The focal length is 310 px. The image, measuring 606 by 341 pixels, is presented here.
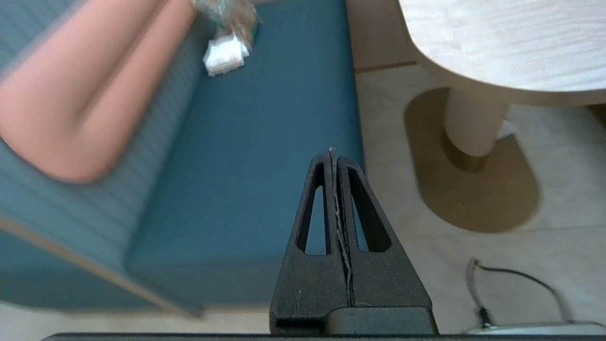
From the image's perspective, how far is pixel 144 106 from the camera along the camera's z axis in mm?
739

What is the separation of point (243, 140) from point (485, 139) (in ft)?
2.557

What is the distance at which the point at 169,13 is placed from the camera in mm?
877

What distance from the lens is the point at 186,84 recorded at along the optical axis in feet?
3.157

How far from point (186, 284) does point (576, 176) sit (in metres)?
1.292

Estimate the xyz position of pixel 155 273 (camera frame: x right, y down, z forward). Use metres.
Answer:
(-0.324, 0.216, 0.663)

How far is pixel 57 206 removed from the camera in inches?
20.40

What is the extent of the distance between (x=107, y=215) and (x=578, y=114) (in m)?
1.620

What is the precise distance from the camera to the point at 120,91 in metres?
0.665

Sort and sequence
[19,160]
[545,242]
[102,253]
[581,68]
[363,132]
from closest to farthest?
[581,68]
[19,160]
[102,253]
[545,242]
[363,132]

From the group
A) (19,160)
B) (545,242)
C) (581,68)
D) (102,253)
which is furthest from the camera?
(545,242)

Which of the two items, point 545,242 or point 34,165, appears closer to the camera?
point 34,165

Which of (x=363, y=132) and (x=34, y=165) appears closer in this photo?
(x=34, y=165)

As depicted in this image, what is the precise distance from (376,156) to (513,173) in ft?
1.599

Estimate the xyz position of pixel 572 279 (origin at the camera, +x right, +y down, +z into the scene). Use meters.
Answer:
(0.761, 0.301, 0.876)

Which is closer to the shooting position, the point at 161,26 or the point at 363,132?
the point at 161,26

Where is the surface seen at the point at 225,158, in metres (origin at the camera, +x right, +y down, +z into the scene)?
(-0.199, -0.039, 0.774)

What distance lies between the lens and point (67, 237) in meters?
0.527

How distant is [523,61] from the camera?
0.354 metres

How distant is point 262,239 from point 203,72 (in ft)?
2.314

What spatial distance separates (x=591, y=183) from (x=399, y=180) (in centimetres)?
62.3

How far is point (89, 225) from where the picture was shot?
1.870 ft

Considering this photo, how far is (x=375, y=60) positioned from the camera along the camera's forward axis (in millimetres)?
1630
